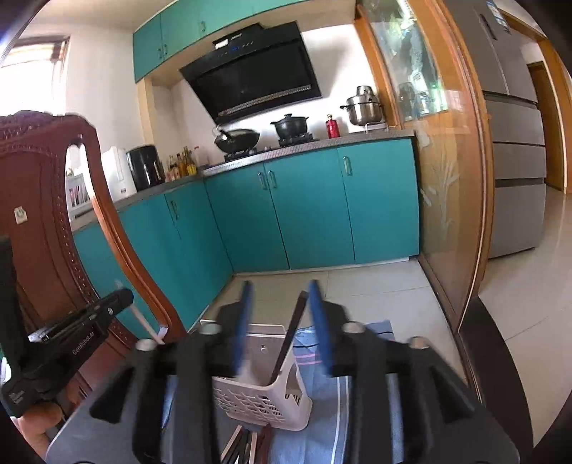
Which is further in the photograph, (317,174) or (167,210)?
(317,174)

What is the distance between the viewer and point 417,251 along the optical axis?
3.876 feet

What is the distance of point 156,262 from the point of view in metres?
0.908

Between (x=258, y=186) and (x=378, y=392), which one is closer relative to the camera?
(x=378, y=392)

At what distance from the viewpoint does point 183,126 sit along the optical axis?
1729 mm

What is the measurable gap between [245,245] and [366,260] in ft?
2.570

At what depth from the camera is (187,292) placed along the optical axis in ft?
3.520

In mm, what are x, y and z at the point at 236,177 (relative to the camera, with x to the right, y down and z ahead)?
(-281, -330, 1275)

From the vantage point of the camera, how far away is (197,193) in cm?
126.8

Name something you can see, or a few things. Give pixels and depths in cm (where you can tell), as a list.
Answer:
- blue cloth [323,401]: 25.2 cm
- dark chopstick [289,337]

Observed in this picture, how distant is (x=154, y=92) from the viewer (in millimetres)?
1432

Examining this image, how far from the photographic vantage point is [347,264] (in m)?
1.325

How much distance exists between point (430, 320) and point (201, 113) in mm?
2199

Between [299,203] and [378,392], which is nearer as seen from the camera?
[378,392]

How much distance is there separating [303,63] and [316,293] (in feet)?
5.225

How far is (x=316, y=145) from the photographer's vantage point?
1.098 meters

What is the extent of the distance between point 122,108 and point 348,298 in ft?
6.665

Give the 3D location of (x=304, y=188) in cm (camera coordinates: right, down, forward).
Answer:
(11.6, -24.5, 120.9)
